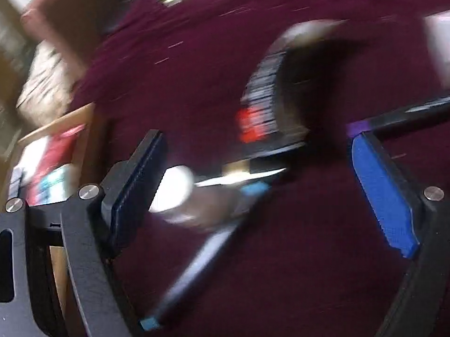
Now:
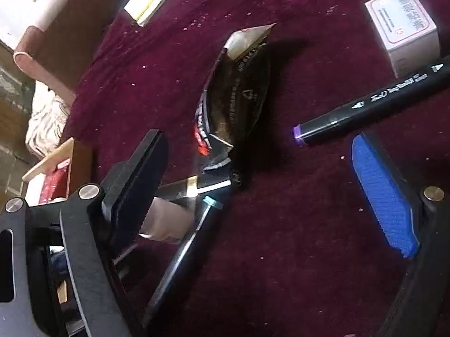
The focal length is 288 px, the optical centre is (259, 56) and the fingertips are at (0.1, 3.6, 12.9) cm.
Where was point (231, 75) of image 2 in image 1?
[292, 65]
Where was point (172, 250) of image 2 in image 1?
[201, 238]
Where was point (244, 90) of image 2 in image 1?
[300, 81]
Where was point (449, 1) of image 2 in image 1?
out of view
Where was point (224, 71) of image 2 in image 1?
[291, 57]
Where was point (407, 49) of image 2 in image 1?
out of view
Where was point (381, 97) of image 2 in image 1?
[438, 104]
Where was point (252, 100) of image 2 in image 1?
[306, 92]
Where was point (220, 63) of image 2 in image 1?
[288, 51]
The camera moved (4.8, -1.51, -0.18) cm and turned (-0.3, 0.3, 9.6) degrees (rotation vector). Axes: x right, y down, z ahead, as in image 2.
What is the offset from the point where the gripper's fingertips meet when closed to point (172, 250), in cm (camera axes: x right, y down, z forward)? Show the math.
Match in image 1: (201, 238)
Lens distortion: too large to triangulate
Depth ≈ 18.9 cm
Right of the camera ≈ -7.1 cm
Down from the camera ≈ 15.9 cm
From the fingertips = (right, down, depth) - fingertips = (-7.1, 15.9, 18.9) - (0.1, 3.6, 12.9) = (-7.2, 12.3, 6.0) cm
Would the fingertips close on that exact spot? no
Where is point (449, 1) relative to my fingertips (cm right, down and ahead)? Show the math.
Match in image 1: out of view, so can't triangulate
Depth ≈ 18.5 cm
Right of the camera ≈ 14.8 cm
Down from the camera ≈ -4.3 cm
From the fingertips = (right, down, depth) - fingertips = (14.8, -4.3, 18.5) - (0.1, 3.6, 12.9) = (14.7, -7.9, 5.6) cm
Would the fingertips close on that exact spot? no
